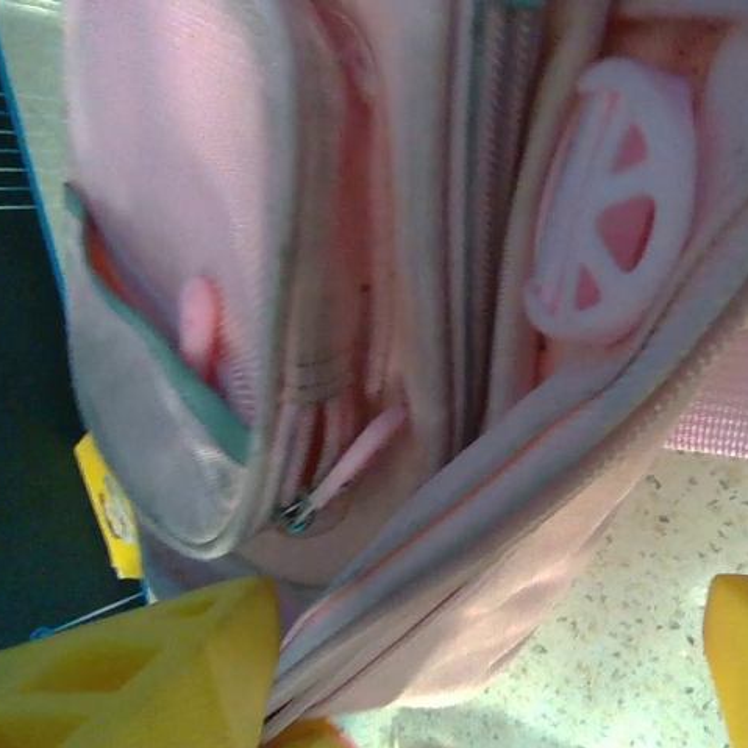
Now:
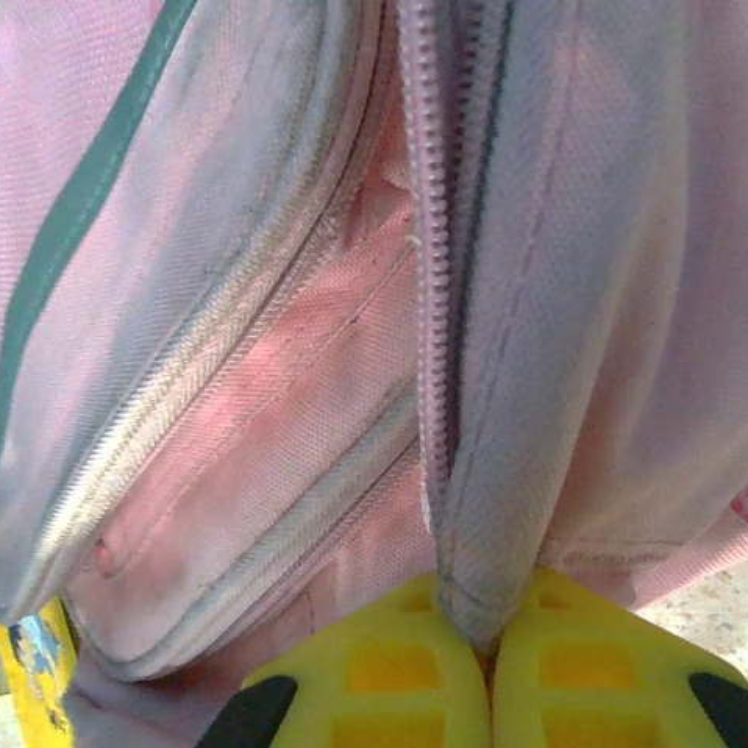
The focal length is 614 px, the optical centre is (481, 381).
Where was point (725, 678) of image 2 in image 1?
on the gripper
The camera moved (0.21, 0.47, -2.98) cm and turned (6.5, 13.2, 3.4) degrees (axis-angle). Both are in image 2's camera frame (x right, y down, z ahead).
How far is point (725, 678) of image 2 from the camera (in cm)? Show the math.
Same point in image 1: it moves with the camera, so can't triangulate
Estimated depth ~ 6.2 cm
